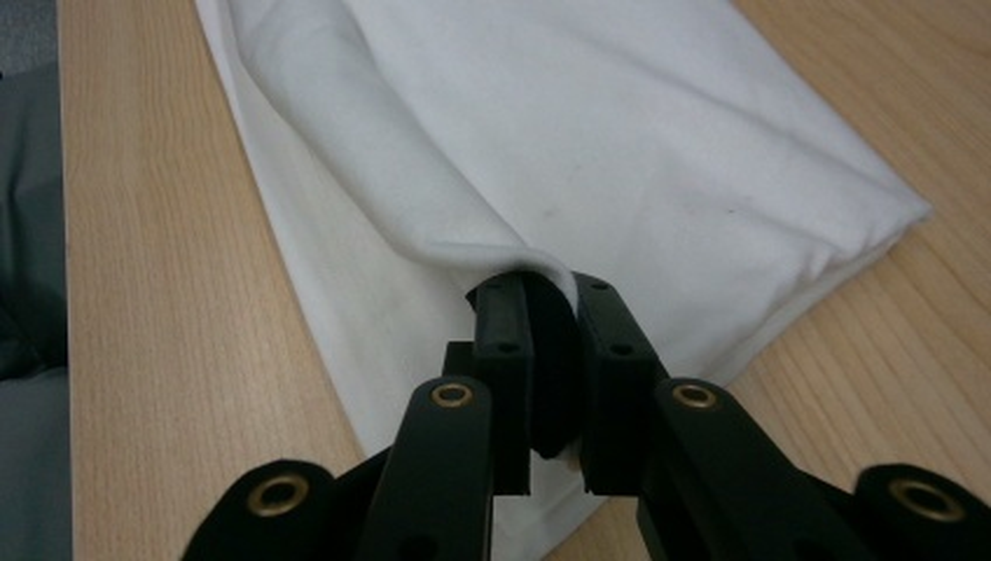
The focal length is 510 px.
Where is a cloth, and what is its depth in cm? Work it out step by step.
Location: (632, 129)
Edge pixels: (273, 229), (837, 117)
Span in pixels = sqrt((837 - 273)^2 + (229 - 117)^2) = 575 px
True span ≈ 20.0 cm
Depth = focal length * true span / span in pixels = 510 * 20.0 / 575 = 17.7 cm
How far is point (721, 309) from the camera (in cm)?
14.6
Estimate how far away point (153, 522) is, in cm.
11.8
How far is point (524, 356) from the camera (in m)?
0.08
